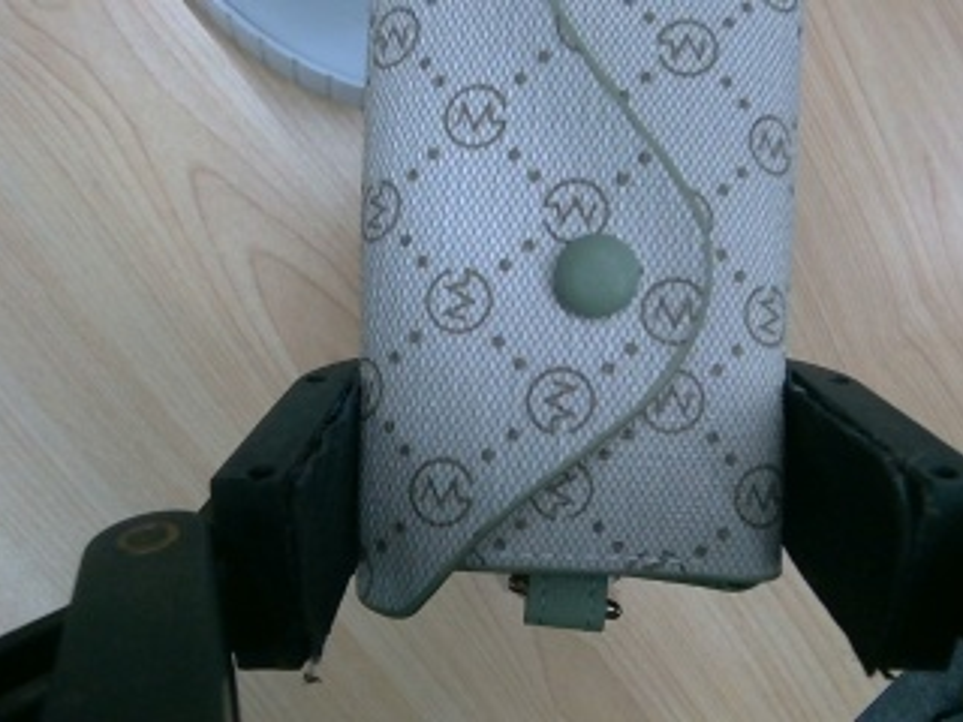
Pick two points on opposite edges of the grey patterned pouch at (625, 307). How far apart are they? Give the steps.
Actual size: about 5.2 cm
Endpoints: (364, 306), (783, 309)
Size in the image = sqrt((783 - 364)^2 + (309 - 306)^2) = 419 px
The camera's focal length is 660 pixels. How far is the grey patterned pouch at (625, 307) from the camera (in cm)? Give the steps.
Distance = focal length * actual size / size in the image = 660 * 5.2 / 419 = 8.2 cm
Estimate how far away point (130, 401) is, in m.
0.184
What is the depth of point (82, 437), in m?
0.181
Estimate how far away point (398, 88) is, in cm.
8.0
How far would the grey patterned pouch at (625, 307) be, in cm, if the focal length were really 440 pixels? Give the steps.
Distance = focal length * actual size / size in the image = 440 * 5.2 / 419 = 5.5 cm
